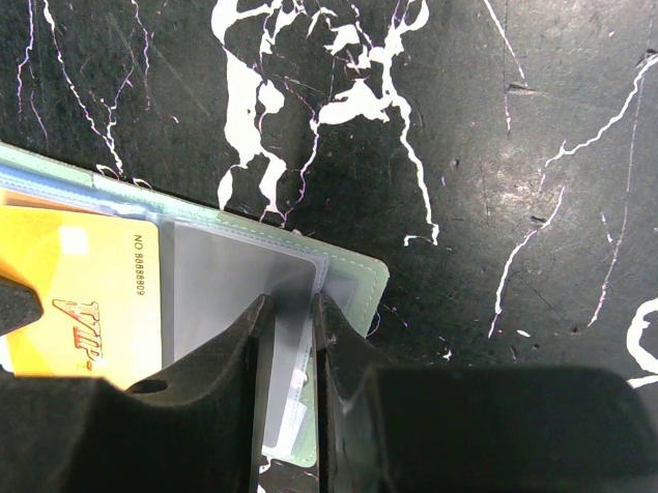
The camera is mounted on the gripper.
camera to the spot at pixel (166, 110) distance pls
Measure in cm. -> 13.3
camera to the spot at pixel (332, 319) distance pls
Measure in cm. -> 11.7
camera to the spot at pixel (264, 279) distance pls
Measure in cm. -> 15.0
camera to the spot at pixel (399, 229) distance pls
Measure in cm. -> 13.7
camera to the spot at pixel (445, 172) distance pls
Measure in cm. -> 12.7
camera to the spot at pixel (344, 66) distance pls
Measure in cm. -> 11.9
